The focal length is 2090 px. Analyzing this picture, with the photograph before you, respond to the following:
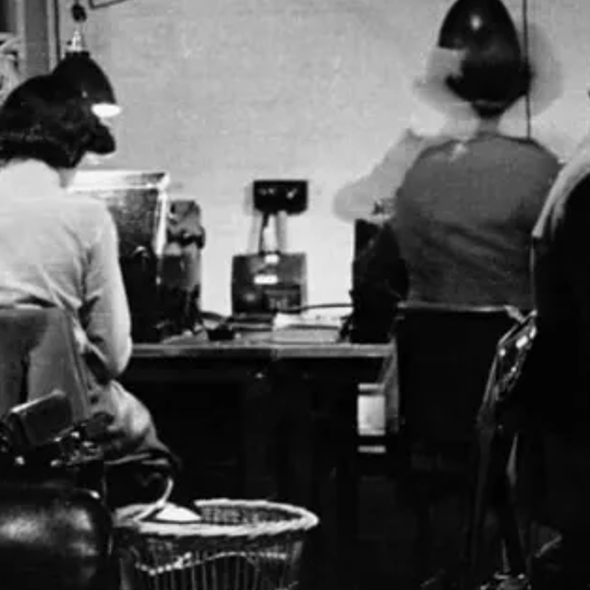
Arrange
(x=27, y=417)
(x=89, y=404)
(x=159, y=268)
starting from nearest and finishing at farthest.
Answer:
1. (x=27, y=417)
2. (x=89, y=404)
3. (x=159, y=268)

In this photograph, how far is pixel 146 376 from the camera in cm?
642

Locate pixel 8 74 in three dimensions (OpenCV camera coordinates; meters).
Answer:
(-0.99, -0.76, 7.21)

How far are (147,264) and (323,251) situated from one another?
3.63 feet

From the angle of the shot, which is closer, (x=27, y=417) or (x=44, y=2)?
(x=27, y=417)

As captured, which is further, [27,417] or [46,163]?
[46,163]

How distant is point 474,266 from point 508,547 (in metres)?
2.44

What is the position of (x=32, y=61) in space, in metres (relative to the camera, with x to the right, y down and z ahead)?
(-0.95, -0.85, 7.53)

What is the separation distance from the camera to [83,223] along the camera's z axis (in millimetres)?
5441

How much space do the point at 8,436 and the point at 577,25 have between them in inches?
164

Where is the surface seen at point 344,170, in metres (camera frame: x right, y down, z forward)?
(0.18, -0.45, 7.46)

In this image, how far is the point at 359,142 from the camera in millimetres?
7447

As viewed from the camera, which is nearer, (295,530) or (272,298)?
(295,530)

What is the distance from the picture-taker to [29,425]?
3.66 meters

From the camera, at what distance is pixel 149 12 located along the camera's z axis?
750cm

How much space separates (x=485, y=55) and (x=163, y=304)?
57.3 inches

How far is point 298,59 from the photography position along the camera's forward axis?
24.4 feet

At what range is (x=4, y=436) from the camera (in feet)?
12.1

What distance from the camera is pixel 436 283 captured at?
623 cm

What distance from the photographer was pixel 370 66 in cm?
742

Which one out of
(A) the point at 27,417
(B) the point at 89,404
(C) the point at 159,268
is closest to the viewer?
(A) the point at 27,417

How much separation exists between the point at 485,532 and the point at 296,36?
397cm

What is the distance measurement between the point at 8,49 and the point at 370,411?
1799 mm
